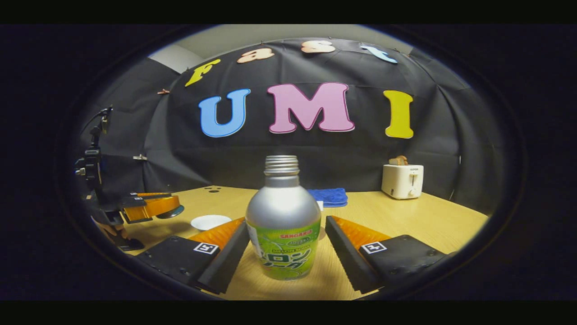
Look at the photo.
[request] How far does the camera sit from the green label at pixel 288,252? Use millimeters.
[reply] The depth of the green label at pixel 288,252 is 100 mm.
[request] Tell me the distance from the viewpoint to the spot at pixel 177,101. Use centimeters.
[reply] The spot at pixel 177,101 is at a depth of 62.8 cm.
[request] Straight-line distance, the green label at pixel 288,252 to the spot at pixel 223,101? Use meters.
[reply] The distance separating the green label at pixel 288,252 and the spot at pixel 223,101 is roughly 0.762 m.
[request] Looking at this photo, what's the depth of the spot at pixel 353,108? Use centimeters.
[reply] The depth of the spot at pixel 353,108 is 51.9 cm.
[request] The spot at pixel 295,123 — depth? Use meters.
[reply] Looking through the camera, the spot at pixel 295,123 is about 0.590 m away.
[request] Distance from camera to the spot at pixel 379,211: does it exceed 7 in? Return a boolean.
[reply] true
